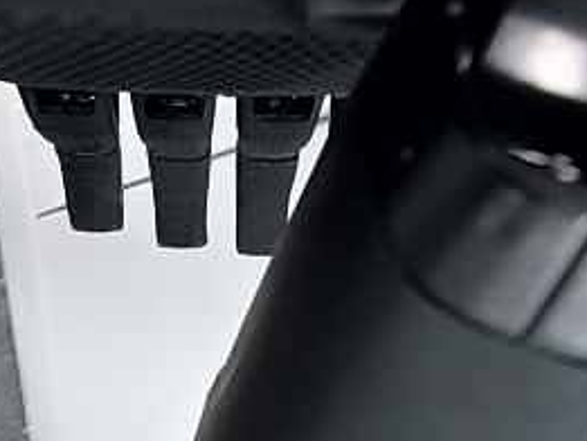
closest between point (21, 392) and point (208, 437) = point (208, 437)
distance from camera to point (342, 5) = 6.3 centimeters
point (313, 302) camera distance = 5.3 centimeters
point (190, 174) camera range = 16.5 centimeters
